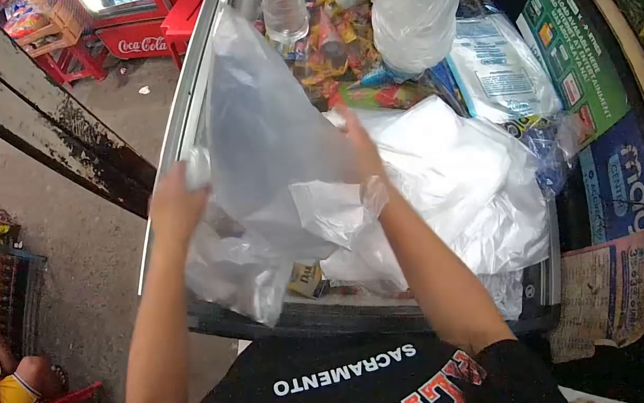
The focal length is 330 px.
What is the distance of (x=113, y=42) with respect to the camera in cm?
142.8

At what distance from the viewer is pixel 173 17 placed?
4.007 feet

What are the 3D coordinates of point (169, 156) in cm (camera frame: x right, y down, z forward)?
(-23.9, -7.0, 46.8)

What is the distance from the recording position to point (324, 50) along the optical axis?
65.3 centimetres

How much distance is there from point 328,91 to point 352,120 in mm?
300

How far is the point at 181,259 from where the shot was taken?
32.5 centimetres

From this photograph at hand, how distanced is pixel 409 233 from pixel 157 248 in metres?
0.264

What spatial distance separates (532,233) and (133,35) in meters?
1.921

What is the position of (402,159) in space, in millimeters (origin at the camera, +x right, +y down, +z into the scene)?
(121, -61, 473)

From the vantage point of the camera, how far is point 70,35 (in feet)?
3.602

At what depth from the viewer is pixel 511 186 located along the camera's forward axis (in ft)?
1.373

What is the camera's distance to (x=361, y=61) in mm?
672

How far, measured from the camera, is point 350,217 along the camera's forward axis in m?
0.277

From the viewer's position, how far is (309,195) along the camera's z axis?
26.6 cm

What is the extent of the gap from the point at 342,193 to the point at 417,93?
0.482m

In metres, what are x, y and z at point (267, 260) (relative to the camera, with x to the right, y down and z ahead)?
(-0.064, 0.071, 0.385)
